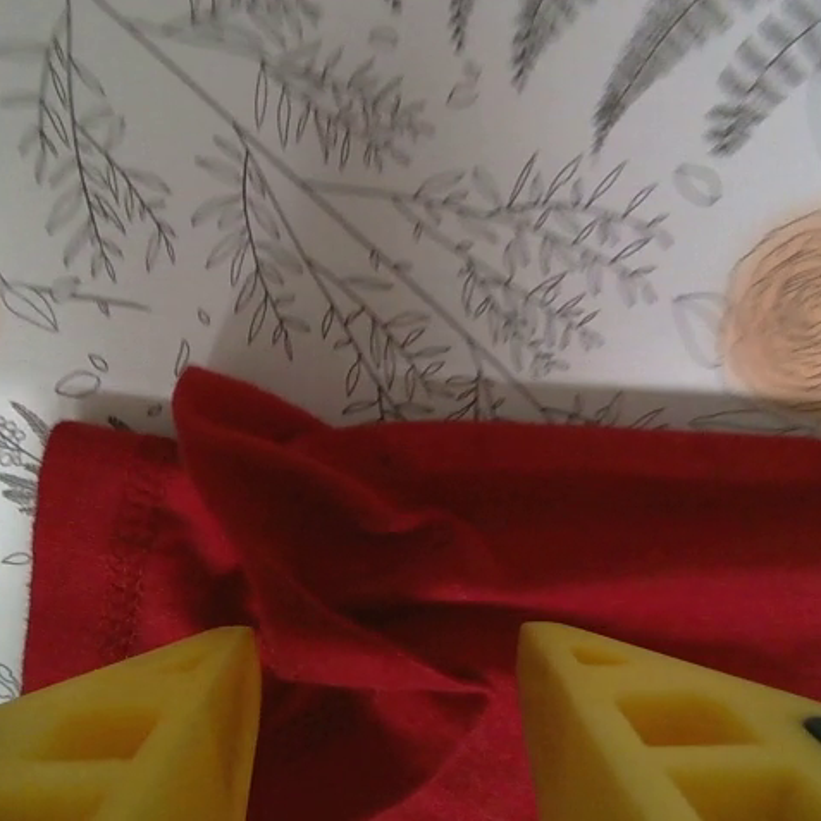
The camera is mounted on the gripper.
**Robot self-check: advance 5 cm in gripper direction; still short of the red t-shirt at (388, 555)? Reply YES or NO.**
NO.

